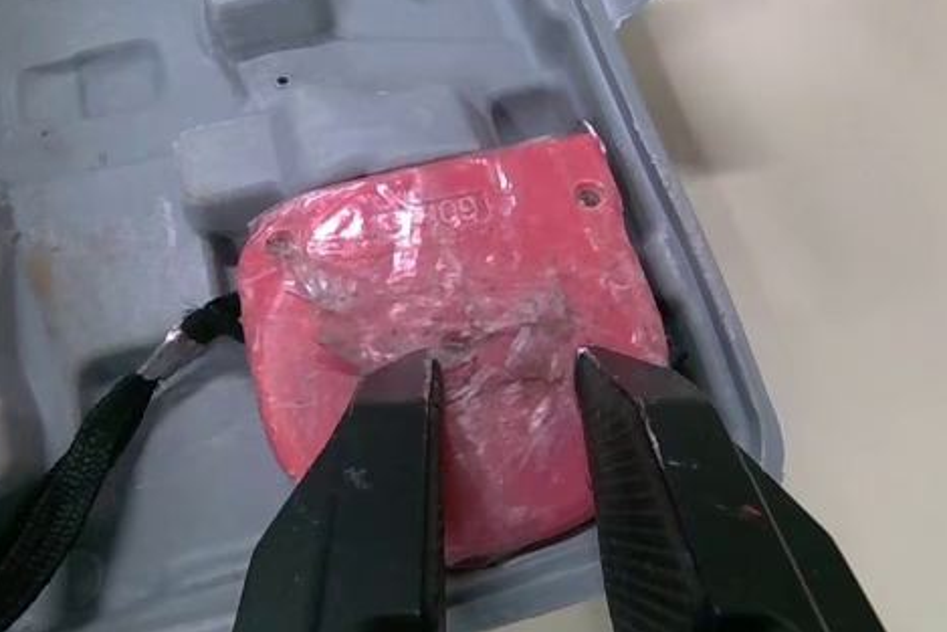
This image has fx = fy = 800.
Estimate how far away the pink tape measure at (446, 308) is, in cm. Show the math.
True size ~ 5.3 cm
Opposite edges: (408, 166), (512, 554)
Size in the image = sqrt((512 - 408)**2 + (554 - 166)**2) = 402 px
Distance = focal length * true size / size in the image = 800 * 5.3 / 402 = 10.5 cm
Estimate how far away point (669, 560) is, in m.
0.065
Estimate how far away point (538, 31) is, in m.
0.129
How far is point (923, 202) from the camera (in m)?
0.129
